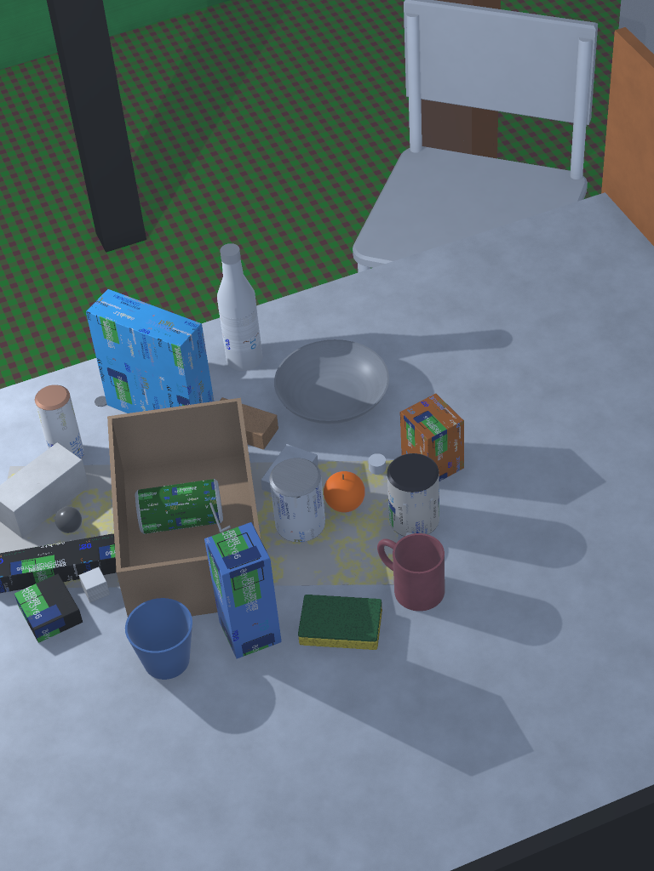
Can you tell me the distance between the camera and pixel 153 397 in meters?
2.475

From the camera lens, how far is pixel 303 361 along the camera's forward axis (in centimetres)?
257.0

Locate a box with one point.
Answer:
[243, 589]

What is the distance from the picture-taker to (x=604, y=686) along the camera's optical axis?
2.141 metres

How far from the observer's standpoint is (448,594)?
226.3 centimetres

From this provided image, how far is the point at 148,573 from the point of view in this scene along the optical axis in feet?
7.159

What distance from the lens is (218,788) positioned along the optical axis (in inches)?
81.48

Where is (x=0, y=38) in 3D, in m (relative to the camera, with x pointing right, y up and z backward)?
(-0.982, 1.194, -4.807)

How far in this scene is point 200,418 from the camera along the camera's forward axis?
7.863 ft

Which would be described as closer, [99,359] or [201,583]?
[201,583]

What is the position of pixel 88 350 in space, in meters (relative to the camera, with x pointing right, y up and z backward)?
(-0.594, 0.214, -3.993)

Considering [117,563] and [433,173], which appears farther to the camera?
[433,173]

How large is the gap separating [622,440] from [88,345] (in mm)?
1893

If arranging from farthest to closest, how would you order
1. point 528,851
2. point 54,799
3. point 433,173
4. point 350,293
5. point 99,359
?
point 433,173, point 350,293, point 99,359, point 54,799, point 528,851

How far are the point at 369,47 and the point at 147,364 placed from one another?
8.772 feet

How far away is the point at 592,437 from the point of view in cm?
245.2

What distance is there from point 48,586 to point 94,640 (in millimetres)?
105

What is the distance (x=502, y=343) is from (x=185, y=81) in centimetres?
245.6
